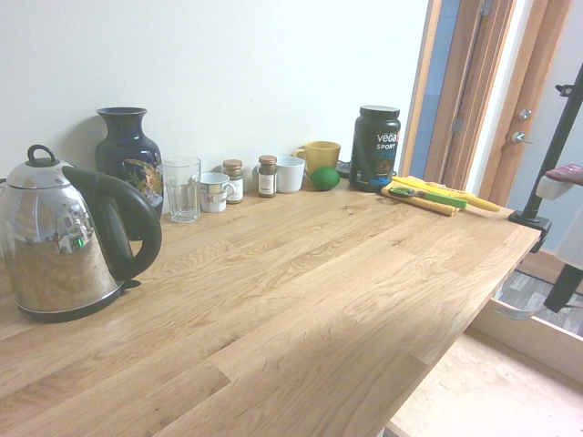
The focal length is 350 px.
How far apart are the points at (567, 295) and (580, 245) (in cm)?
12.8
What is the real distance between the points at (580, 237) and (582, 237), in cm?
0.1
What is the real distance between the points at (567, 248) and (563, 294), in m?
0.124
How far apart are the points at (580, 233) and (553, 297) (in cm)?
14.6
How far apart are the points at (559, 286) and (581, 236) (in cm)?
12.8
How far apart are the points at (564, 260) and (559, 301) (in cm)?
12.2
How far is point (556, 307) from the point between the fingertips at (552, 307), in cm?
1.1
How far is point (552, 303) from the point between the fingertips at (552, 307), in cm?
1.2
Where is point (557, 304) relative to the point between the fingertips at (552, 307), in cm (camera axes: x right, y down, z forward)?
-0.3, -0.7, -1.3
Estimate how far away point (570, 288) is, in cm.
43.7
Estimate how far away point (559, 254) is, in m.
0.367
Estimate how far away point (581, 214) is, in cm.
35.1
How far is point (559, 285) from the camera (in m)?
0.446
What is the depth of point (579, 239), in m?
0.353
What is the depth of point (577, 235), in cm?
35.3
